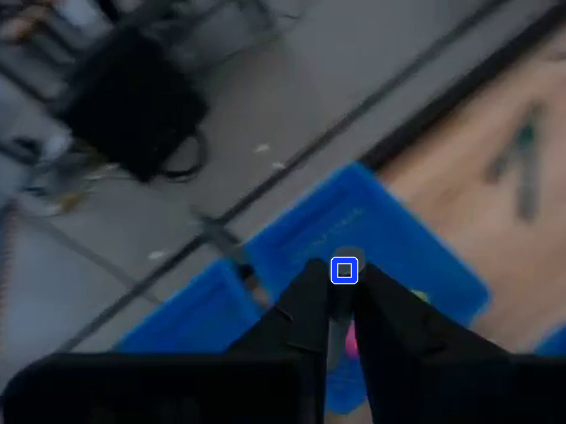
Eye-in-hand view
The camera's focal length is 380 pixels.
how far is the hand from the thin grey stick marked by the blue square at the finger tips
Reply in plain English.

It measures 2.2 centimetres.

